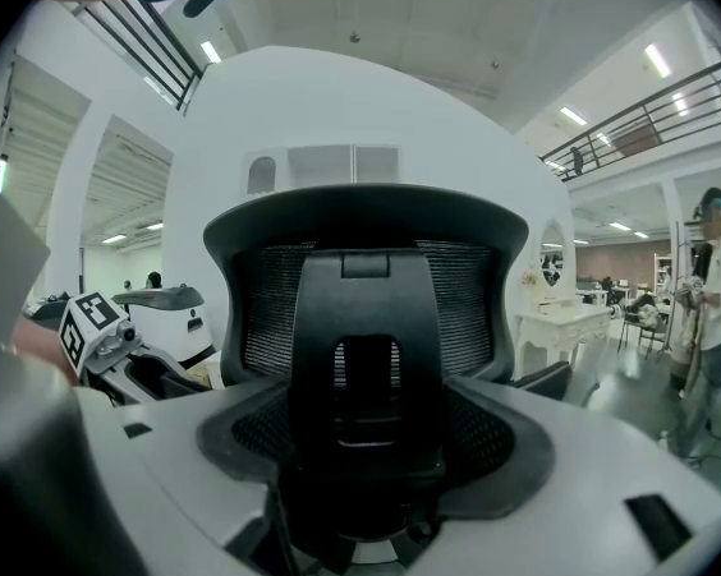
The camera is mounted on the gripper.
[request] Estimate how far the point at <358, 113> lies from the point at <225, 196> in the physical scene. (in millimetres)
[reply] 1061
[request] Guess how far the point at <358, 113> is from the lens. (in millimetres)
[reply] 1056
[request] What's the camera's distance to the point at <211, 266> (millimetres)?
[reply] 1140
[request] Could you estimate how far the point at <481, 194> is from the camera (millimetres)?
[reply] 1195
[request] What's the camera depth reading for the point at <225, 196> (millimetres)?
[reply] 1047
